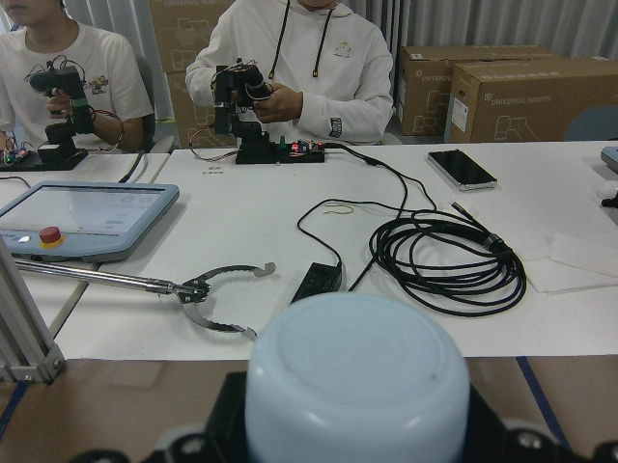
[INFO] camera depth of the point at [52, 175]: 96 centimetres
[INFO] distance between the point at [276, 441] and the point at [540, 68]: 285 centimetres
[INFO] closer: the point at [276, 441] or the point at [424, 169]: the point at [276, 441]
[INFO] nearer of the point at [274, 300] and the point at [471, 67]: the point at [274, 300]
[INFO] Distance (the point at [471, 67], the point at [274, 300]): 237 centimetres
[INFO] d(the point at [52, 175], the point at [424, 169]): 79 centimetres
